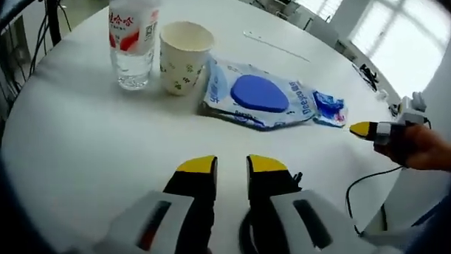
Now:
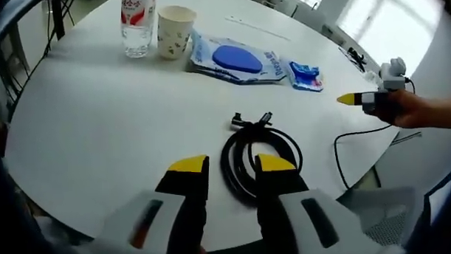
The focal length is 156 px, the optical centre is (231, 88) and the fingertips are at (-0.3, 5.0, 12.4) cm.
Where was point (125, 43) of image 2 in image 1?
[117, 70]
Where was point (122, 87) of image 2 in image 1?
[115, 134]
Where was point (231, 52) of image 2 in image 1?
[253, 84]
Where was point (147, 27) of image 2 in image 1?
[145, 53]
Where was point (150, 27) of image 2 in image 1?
[150, 51]
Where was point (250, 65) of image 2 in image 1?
[276, 102]
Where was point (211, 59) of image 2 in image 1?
[229, 96]
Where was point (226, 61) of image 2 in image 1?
[248, 99]
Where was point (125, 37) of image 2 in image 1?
[117, 65]
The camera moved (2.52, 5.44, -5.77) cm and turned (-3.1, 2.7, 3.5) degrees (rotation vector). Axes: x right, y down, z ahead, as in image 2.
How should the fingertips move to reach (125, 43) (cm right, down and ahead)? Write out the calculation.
Match in image 1: (117, 70)
Lens distortion: too large to triangulate
Depth: about 20.6 cm
Right of the camera: about -17.7 cm
Down from the camera: about -7.4 cm
Offset = (right, down, depth) - fingertips = (-17.7, -7.4, 20.6) - (-0.3, 5.0, 12.4) = (-17.4, -12.4, 8.2) cm
Between the fingers? no
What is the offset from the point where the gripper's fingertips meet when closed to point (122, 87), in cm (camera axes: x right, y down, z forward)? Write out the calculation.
Match in image 1: (115, 134)
Lens distortion: too large to triangulate
Depth: about 18.5 cm
Right of the camera: about -15.7 cm
Down from the camera: about -0.1 cm
Offset = (right, down, depth) - fingertips = (-15.7, -0.1, 18.5) - (-0.3, 5.0, 12.4) = (-15.4, -5.1, 6.1) cm
Between the fingers? no
